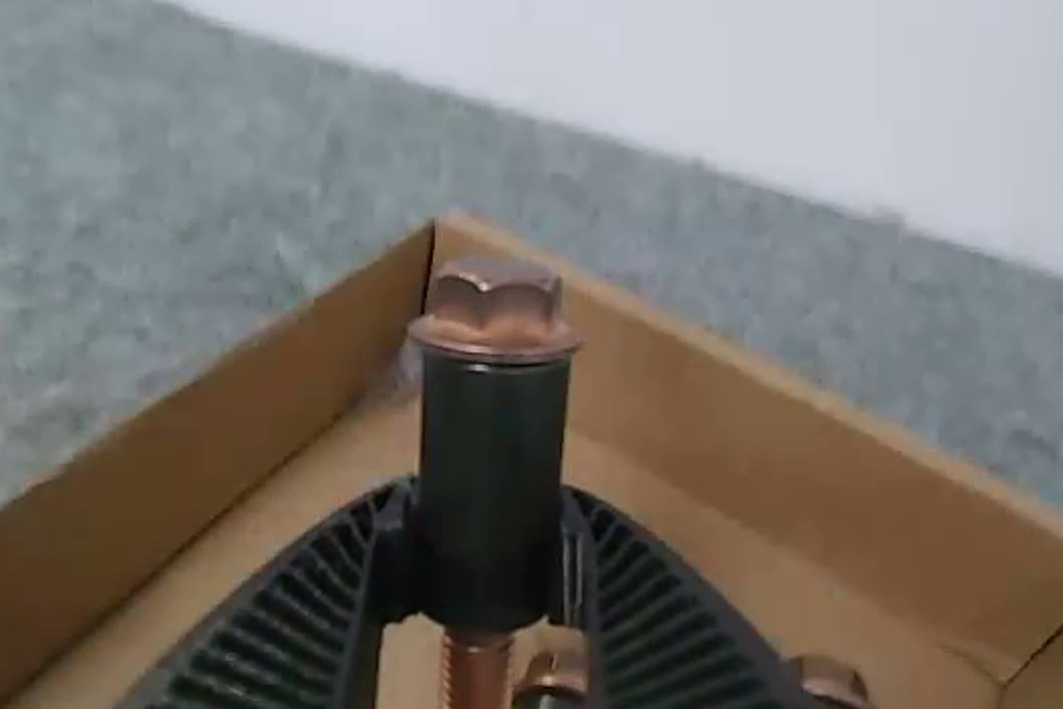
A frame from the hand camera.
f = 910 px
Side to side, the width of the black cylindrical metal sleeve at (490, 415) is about 0.7 inches.
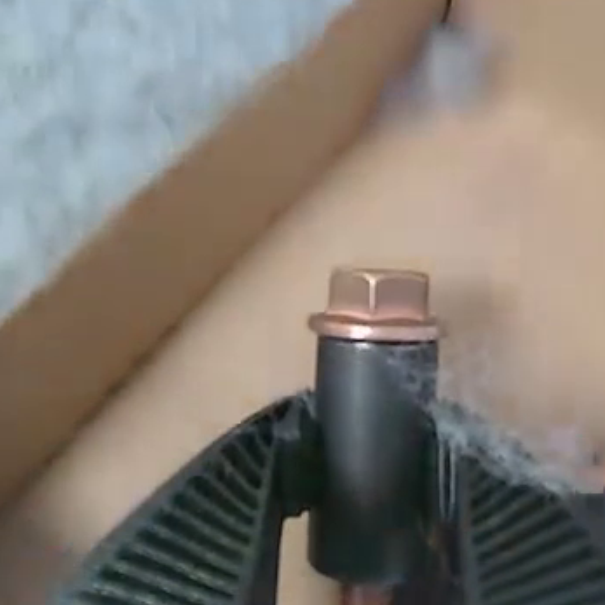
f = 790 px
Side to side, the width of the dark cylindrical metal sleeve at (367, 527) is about 0.6 inches.
